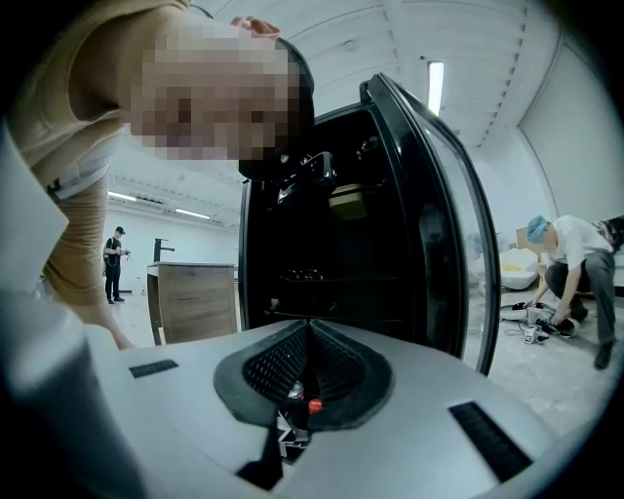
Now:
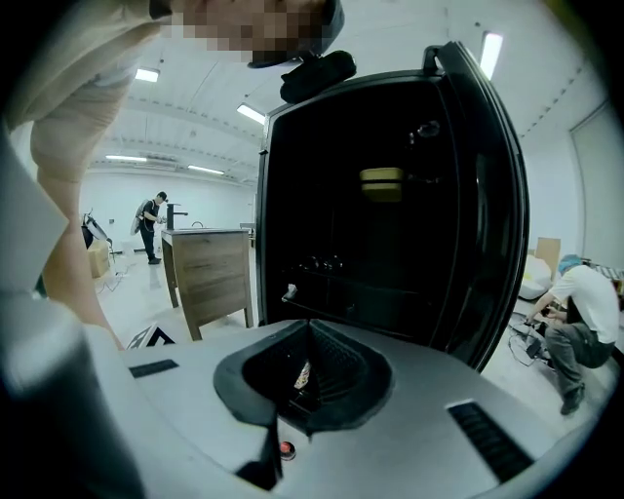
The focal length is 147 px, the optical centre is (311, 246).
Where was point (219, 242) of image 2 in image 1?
[205, 275]
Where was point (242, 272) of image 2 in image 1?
[227, 308]
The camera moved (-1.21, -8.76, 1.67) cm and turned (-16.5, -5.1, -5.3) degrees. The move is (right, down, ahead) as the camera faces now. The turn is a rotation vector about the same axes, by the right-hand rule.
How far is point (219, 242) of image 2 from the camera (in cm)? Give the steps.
In image 1: (205, 275)
Lens distortion: too large to triangulate
Estimated depth ~ 81.1 cm
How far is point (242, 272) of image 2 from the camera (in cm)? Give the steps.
In image 1: (227, 308)
Lens distortion: too large to triangulate
Estimated depth ~ 97.7 cm
